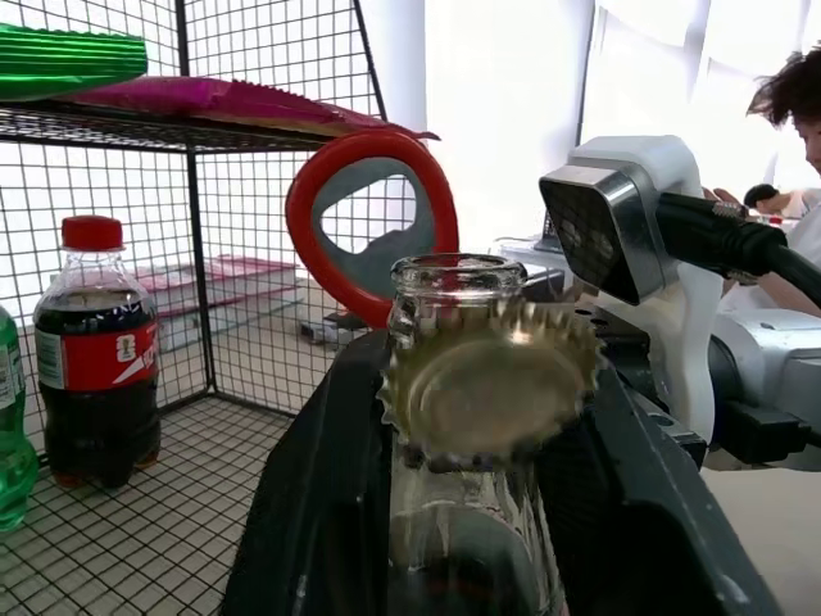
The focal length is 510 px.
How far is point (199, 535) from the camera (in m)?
0.263
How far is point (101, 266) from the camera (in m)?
0.278
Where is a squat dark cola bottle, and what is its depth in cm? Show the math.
Pixel: (95, 315)
Opposite edges: (93, 215), (100, 480)
Apparent size = sqrt((100 - 93)^2 + (480 - 215)^2) = 265 px
Physical size: about 15.2 cm
Depth = focal length * physical size / apparent size = 510 * 15.2 / 265 = 29.3 cm
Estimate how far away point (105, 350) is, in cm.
27.1
